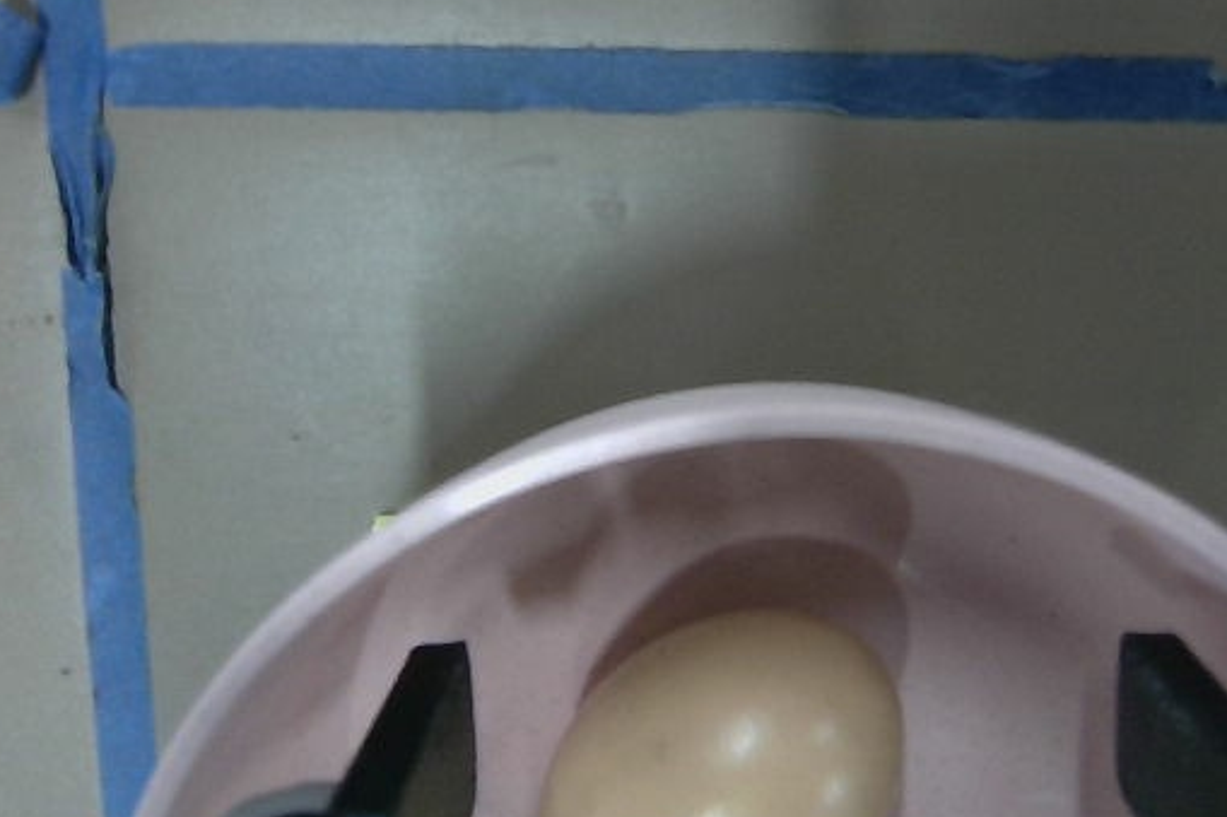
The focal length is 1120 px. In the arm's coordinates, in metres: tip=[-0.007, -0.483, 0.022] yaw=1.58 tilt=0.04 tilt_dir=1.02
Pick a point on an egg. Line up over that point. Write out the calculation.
Egg: pixel (731, 743)
Where the gripper would land: (787, 674)
Error right in the picture ≈ -0.009 m
Error up in the picture ≈ -0.003 m
Picture right, in the arm's axes = (cos(yaw), sin(yaw)) = (cos(1.58), sin(1.58)) = (-0.009, 1.000)
Picture up, in the arm's axes = (-sin(yaw), cos(yaw)) = (-1.000, -0.009)
Move = error right × picture right + error up × picture up = -0.009 × (-0.009, 1.000) + (-0.003) × (-1.000, -0.009) = (0.003, -0.009) m
New position = tip + move = (-0.007, -0.483) + (0.003, -0.009) = (-0.004, -0.492) m
Distance to move = √(0.003² + (-0.009)²) = 0.009 m
Lined up to begin with (within 0.02 m)? 0.009 < 0.02, so yes
